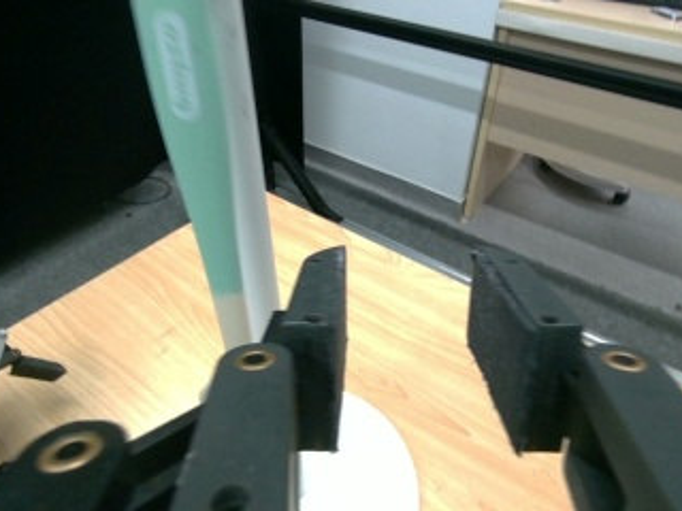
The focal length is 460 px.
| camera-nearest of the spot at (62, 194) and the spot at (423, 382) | spot at (423, 382) |
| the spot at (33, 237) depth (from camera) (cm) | 151 |
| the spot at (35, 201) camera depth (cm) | 146 |
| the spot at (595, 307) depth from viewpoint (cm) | 135 |
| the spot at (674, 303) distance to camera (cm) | 136 |
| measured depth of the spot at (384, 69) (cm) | 152 |
